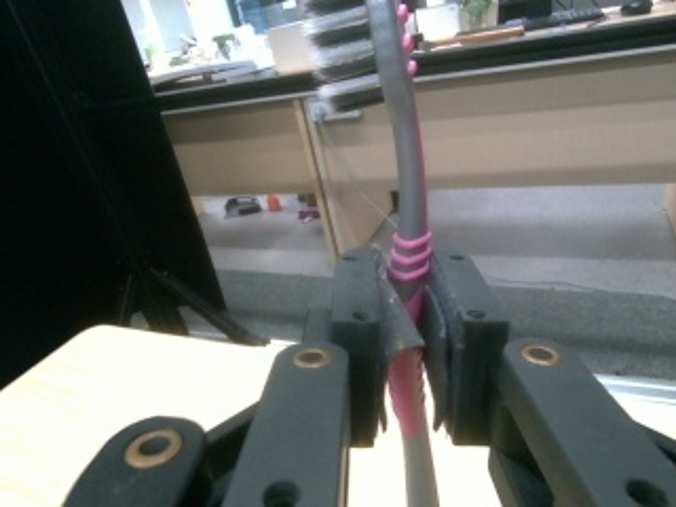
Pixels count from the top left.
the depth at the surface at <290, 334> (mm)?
About 1483 mm.
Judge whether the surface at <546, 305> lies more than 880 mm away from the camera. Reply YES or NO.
YES.
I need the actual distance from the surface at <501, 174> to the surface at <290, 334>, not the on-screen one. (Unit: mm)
About 819 mm.
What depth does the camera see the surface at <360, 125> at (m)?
About 1.435 m.
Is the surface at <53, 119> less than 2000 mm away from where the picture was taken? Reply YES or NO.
YES.
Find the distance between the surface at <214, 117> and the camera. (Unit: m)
About 1.610 m.
